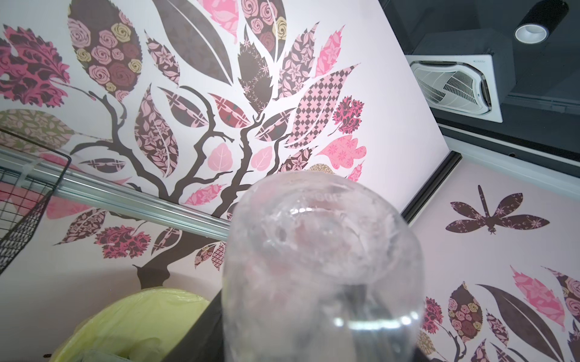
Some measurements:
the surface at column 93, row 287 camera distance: 15.9 in.
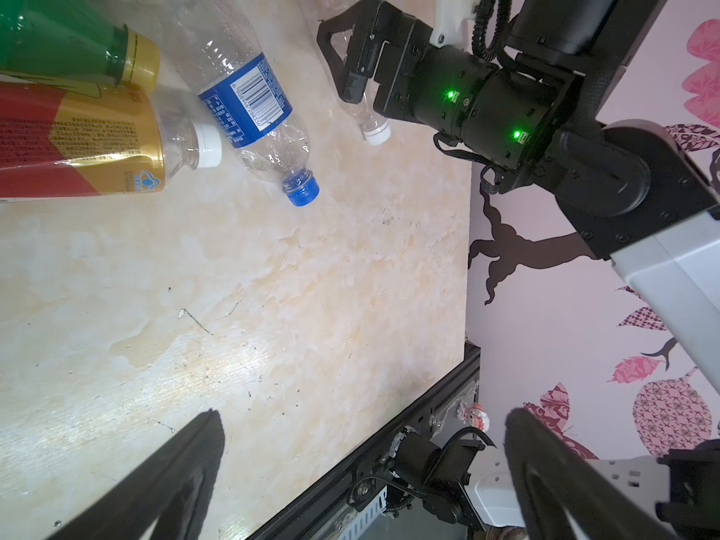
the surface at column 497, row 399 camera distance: 27.5 in.
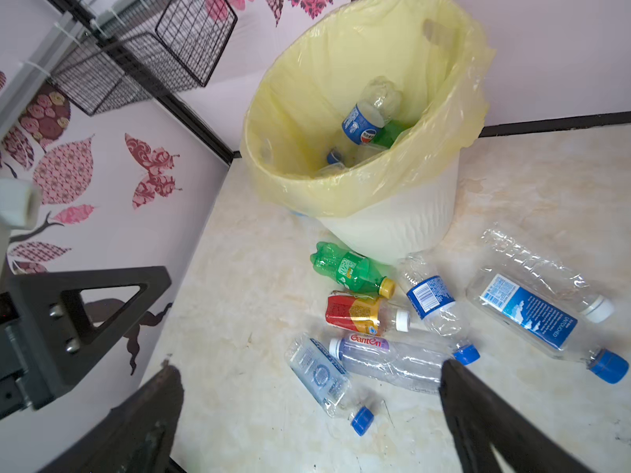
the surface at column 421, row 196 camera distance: 11.8 in.
